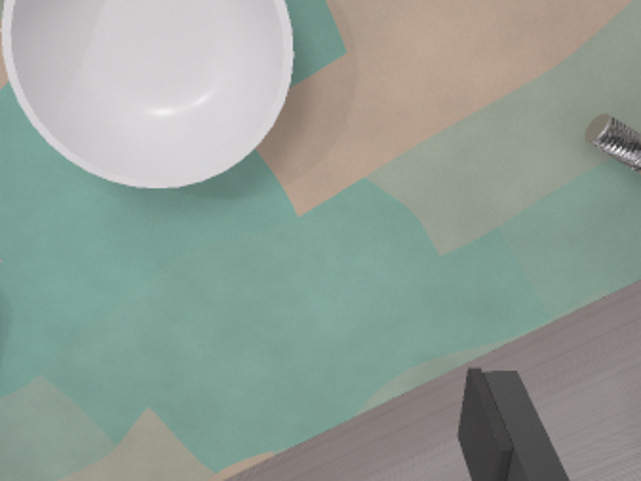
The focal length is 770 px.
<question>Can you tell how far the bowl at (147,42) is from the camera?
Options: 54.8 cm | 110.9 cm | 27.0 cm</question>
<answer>27.0 cm</answer>
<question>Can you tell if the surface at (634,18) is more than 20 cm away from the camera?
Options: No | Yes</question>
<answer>Yes</answer>
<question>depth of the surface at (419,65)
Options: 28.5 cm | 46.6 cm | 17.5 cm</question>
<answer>28.5 cm</answer>
